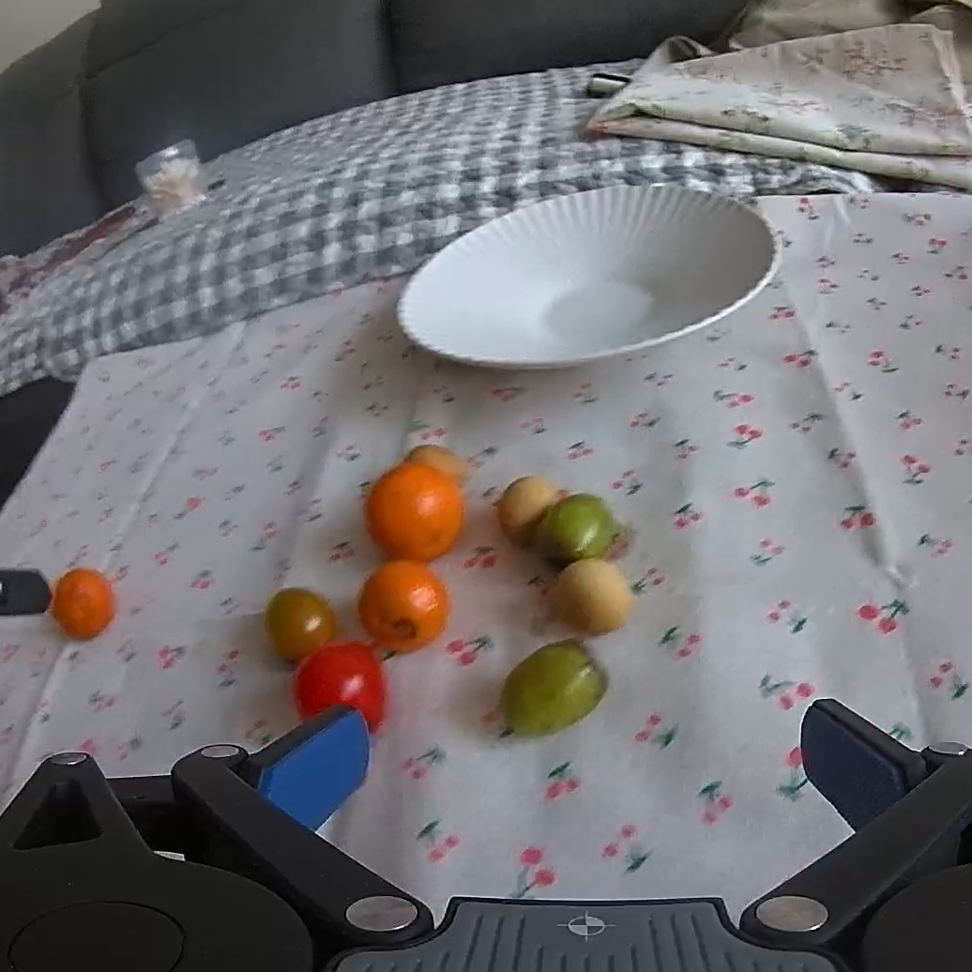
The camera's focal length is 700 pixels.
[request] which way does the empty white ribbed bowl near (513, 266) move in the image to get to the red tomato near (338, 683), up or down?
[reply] Down
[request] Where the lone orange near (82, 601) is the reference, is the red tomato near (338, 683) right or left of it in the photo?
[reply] Right
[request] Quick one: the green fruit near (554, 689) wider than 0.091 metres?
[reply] No
